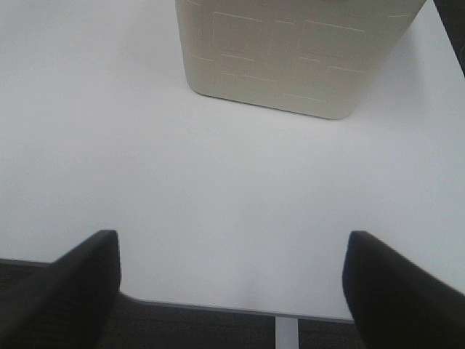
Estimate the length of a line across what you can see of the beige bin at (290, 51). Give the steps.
True span: about 17.9 cm
Edge pixels: (183, 59), (383, 59)
Span in pixels = 383 - 183 = 200 px
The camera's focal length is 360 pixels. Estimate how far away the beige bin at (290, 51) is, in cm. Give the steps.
Distance = focal length * true span / span in pixels = 360 * 17.9 / 200 = 32.2 cm
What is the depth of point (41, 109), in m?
0.368
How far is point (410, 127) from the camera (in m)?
0.391
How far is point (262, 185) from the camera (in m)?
0.334
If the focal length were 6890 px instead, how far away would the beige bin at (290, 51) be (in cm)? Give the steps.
Distance = focal length * true span / span in pixels = 6890 * 17.9 / 200 = 616.7 cm
